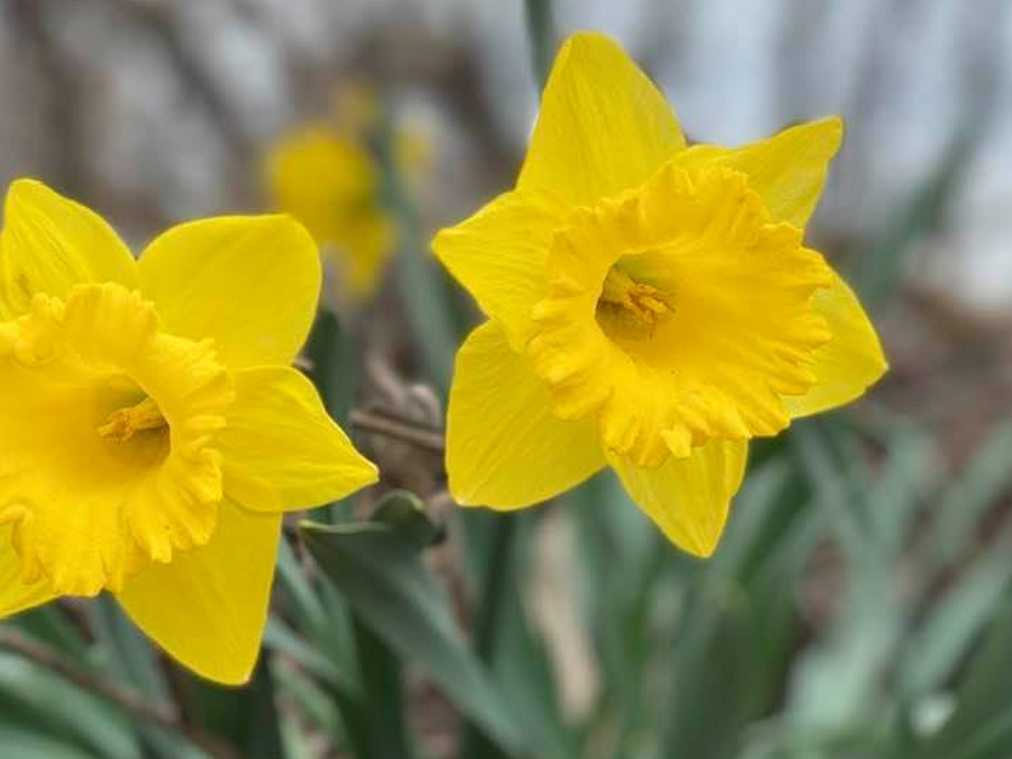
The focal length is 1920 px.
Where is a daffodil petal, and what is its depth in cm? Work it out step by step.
Pixel: (510, 429)
Edges: (464, 343), (547, 498)
Size in pixels = √((547 − 464)² + (498 − 343)²) = 176 px
Actual size ≈ 3.0 cm
Depth = focal length × actual size / size in pixels = 1920 × 3.0 / 176 = 32.7 cm
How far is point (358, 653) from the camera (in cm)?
42.8
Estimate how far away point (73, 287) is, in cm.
33.4
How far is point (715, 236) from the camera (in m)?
0.345
